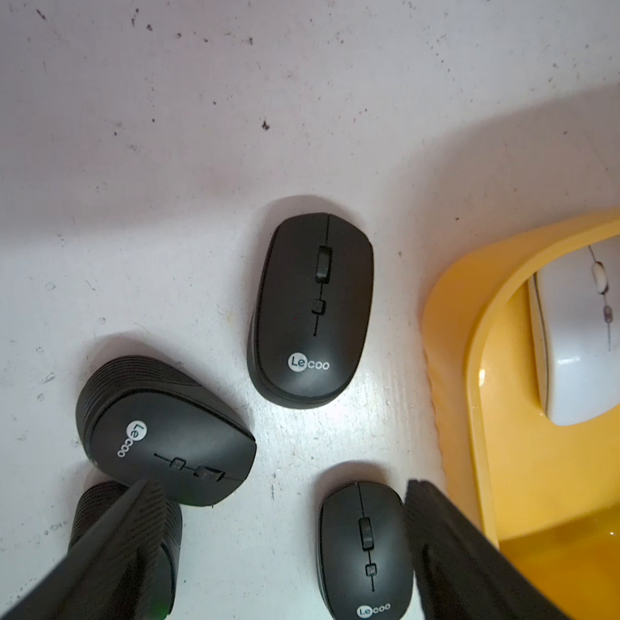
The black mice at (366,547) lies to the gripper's right.
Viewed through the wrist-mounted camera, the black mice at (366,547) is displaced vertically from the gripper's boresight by 12.4 centimetres down.
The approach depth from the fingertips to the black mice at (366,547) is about 6.0 centimetres.
